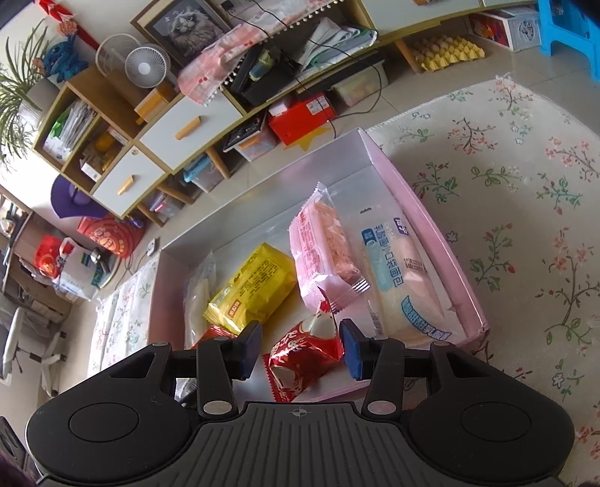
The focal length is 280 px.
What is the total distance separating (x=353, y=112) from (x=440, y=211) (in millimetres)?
851

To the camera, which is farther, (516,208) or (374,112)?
(374,112)

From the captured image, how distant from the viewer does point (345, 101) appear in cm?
89.0

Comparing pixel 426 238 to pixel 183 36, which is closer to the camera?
pixel 426 238

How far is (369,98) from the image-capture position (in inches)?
34.65

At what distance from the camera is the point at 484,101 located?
0.215 m

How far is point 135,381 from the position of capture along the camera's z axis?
5.9cm

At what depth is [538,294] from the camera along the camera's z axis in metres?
0.126

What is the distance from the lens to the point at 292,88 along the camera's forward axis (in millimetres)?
802

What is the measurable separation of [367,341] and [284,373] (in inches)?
3.27

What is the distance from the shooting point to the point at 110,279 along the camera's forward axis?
138.0cm

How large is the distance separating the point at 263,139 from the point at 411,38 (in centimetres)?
75.3

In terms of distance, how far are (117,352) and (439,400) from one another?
0.433 metres

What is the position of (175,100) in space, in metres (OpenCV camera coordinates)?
(-0.424, -0.538, 0.769)

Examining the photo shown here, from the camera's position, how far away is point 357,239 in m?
0.200

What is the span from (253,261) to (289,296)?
0.139 feet

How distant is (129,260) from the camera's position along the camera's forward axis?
4.255 feet

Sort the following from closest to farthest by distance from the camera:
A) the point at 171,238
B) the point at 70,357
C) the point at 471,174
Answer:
1. the point at 471,174
2. the point at 171,238
3. the point at 70,357

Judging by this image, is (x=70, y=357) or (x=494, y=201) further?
(x=70, y=357)

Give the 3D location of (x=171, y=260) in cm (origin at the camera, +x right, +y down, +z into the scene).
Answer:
(-14.7, 0.2, 29.6)

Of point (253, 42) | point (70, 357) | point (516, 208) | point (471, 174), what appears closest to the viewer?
point (516, 208)

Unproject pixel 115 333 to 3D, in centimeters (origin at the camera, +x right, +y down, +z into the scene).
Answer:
(-29.8, 12.0, 36.6)

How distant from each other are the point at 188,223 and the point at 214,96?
1.779 feet
